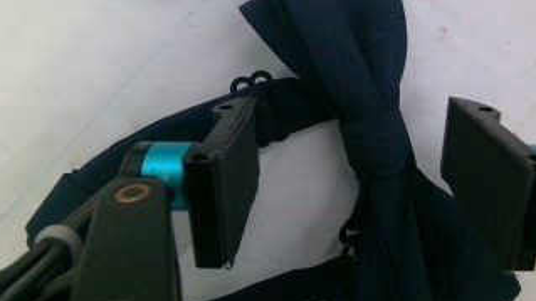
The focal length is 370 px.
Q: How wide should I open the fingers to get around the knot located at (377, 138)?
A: 0.016 m
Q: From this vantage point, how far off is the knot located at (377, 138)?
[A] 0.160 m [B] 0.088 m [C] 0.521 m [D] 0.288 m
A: B
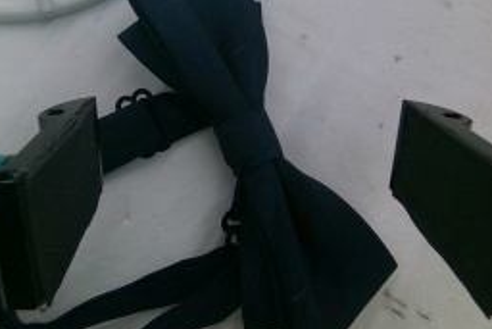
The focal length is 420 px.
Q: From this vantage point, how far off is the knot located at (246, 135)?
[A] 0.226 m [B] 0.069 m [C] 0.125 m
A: C
